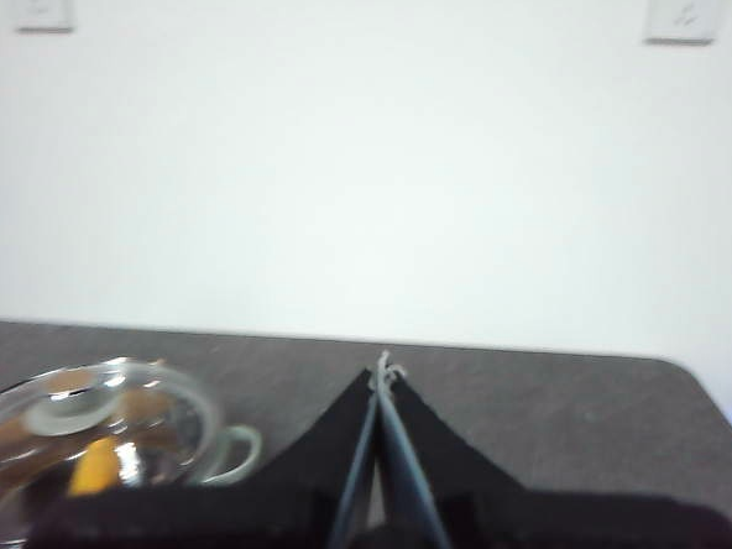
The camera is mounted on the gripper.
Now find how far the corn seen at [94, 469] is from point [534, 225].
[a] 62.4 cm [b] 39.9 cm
a
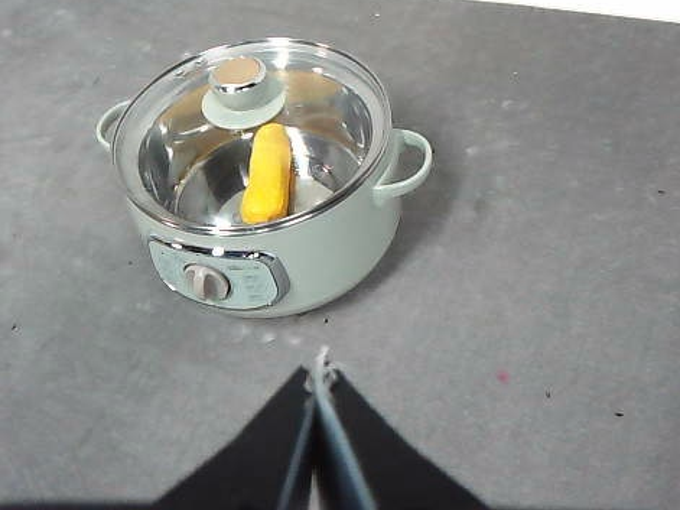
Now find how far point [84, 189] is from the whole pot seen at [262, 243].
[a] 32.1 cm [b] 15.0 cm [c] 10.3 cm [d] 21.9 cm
a
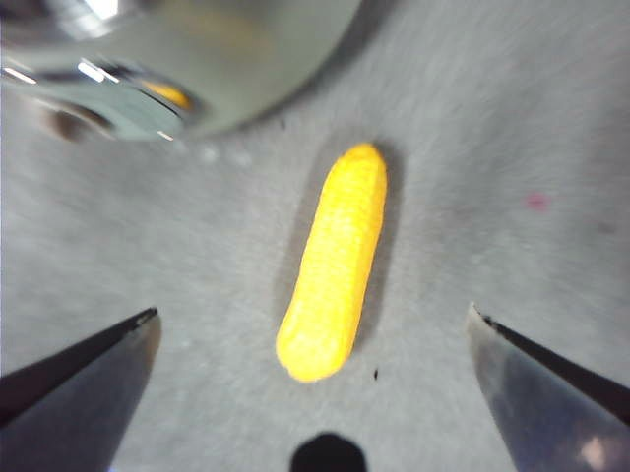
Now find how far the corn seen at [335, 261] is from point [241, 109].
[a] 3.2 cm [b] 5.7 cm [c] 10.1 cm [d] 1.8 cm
c
